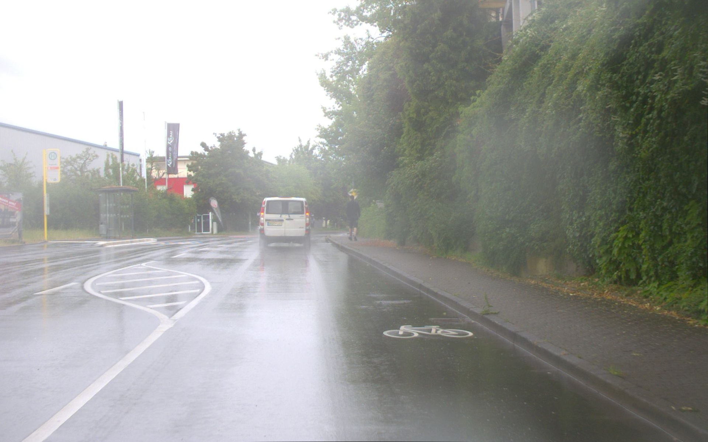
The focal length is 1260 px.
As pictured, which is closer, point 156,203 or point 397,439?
point 397,439

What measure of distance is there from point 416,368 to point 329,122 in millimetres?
33480

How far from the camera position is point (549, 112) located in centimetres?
1881

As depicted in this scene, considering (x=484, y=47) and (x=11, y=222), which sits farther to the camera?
(x=11, y=222)

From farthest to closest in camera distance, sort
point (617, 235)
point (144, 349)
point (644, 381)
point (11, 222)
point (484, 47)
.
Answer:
point (11, 222) > point (484, 47) > point (617, 235) > point (144, 349) > point (644, 381)

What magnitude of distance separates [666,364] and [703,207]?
4.11 metres

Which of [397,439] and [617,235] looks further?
[617,235]

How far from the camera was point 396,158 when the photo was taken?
125 ft

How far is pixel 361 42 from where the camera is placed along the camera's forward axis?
192 feet

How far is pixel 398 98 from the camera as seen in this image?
40.5 metres

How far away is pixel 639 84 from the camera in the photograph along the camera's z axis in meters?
14.2

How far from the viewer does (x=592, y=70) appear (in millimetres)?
16496

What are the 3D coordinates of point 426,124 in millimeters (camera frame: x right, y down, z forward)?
(1971, -2409, 33256)

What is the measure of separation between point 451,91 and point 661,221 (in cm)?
1774

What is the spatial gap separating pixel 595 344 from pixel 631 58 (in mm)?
3976

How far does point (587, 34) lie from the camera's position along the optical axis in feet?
57.4

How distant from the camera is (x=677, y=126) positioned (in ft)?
43.9

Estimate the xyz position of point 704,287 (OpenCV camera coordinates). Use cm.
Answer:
(393, 79, 1407)

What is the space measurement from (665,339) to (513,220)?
10287 millimetres

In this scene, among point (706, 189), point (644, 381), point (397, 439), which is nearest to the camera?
point (397, 439)

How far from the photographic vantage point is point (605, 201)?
1747 centimetres

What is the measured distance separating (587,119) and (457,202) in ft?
45.9

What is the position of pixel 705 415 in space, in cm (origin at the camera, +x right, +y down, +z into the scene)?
(223, 125, 797)
